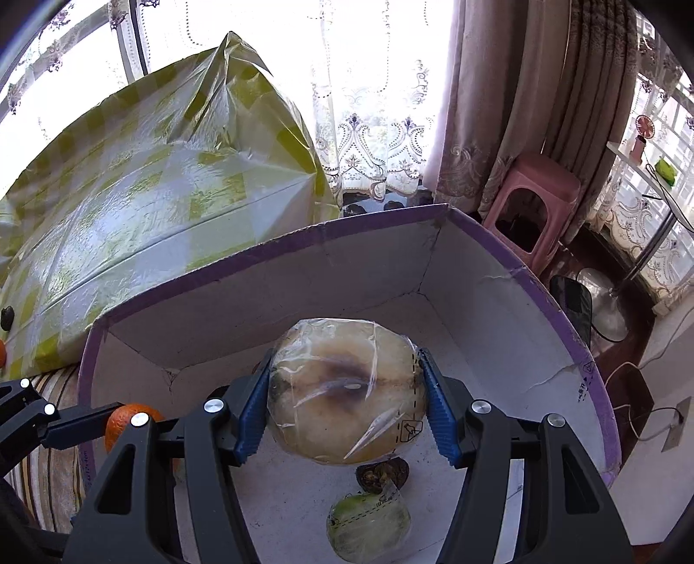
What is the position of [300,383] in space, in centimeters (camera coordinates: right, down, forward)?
(-1.8, 3.5, 9.3)

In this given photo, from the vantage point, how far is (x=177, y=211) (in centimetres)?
20.9

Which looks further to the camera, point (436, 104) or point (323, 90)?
point (436, 104)

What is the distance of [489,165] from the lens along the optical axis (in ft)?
2.698

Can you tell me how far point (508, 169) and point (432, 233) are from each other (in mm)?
870

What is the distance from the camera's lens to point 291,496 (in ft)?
0.545

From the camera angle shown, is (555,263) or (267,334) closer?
(267,334)

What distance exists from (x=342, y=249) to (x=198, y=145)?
0.290 metres

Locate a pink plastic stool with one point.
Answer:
(535, 195)

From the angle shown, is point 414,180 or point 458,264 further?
point 414,180

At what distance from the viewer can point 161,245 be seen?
0.182m

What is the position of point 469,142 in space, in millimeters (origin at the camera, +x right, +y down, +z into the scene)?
(420, -507, 767)

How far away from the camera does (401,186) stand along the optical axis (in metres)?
1.086

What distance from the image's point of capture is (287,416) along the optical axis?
8.5cm

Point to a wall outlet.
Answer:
(676, 422)

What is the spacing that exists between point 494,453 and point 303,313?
203mm

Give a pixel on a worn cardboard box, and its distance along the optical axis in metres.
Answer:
[538, 289], 0.148 metres

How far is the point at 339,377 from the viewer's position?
0.313 feet

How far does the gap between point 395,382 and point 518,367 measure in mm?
145

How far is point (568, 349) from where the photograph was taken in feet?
0.423
